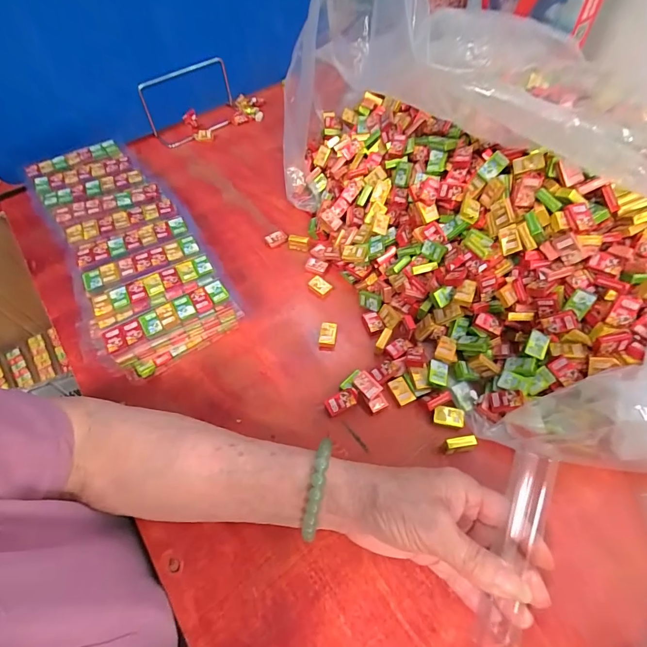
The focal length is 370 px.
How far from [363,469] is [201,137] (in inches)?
23.30

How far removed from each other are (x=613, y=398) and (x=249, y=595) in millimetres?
300

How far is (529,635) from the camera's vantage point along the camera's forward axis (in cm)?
25.1

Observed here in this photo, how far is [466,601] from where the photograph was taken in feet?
0.833

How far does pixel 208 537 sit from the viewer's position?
289 millimetres

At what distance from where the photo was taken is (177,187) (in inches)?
21.27

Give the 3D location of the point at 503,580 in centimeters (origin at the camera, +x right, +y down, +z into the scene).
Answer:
(10.4, 14.8, 21.3)

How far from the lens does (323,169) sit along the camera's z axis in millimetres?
496

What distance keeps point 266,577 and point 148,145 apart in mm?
632

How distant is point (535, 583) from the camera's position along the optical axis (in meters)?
0.245

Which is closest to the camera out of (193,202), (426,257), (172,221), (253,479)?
(253,479)

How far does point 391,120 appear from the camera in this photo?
17.53 inches

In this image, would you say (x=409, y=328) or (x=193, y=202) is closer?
(x=409, y=328)

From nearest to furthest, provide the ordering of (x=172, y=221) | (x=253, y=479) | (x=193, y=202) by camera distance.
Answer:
(x=253, y=479)
(x=172, y=221)
(x=193, y=202)

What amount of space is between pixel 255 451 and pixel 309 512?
56 millimetres

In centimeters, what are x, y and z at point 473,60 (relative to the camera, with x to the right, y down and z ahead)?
(16.5, -29.1, 40.8)

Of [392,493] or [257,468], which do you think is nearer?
[392,493]

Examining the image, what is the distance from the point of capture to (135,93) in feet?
1.823

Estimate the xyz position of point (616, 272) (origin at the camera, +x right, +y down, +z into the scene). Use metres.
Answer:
(0.250, -0.043, 0.315)

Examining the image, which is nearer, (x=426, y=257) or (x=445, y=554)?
(x=445, y=554)

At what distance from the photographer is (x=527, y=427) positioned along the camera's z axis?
1.004 feet

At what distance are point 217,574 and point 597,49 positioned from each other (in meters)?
0.926

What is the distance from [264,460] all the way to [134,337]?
17.7 centimetres
